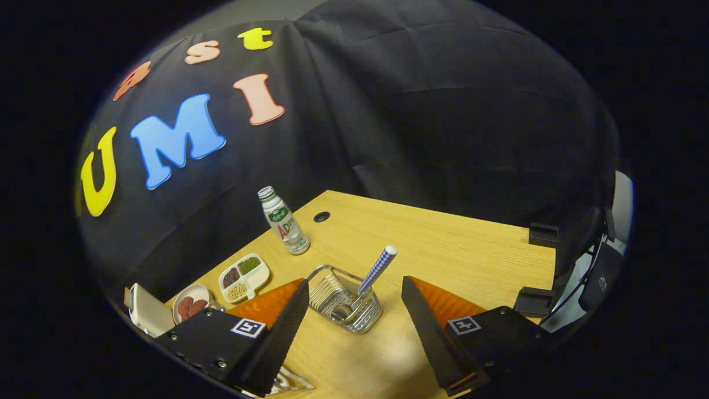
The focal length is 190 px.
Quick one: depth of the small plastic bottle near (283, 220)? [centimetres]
Its depth is about 39.5 cm.
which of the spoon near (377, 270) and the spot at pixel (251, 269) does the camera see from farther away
The spot at pixel (251, 269) is further.
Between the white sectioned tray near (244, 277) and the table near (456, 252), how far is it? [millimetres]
Looks like 494 mm.
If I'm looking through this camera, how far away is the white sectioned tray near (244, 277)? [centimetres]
That's 38.5 cm.
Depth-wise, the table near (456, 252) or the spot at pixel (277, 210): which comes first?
Going with the table near (456, 252).
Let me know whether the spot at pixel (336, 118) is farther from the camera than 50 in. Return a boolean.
False
